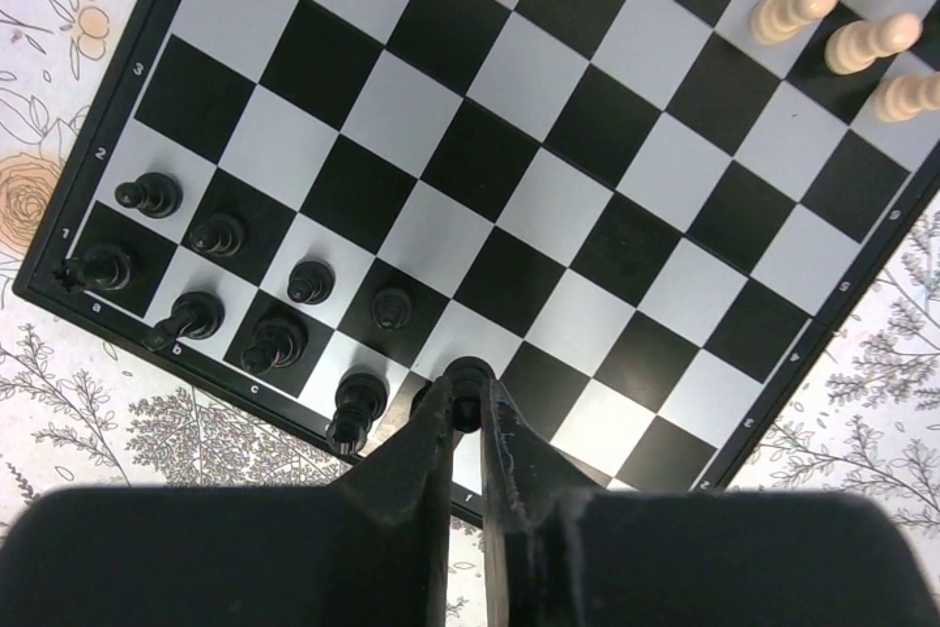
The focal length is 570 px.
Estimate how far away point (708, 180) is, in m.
0.207
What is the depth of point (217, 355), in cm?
21.1
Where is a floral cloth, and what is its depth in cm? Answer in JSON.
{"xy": [46, 414], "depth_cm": 23.0}
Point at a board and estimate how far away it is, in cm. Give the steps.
Pixel: (635, 195)
Edge pixels: (33, 245), (894, 245)
Span in the image = 894 - 33 = 861 px
True span ≈ 32.2 cm
Distance = focal length · true span / span in the image = 570 · 32.2 / 861 = 21.3 cm
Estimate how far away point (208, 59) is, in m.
0.189
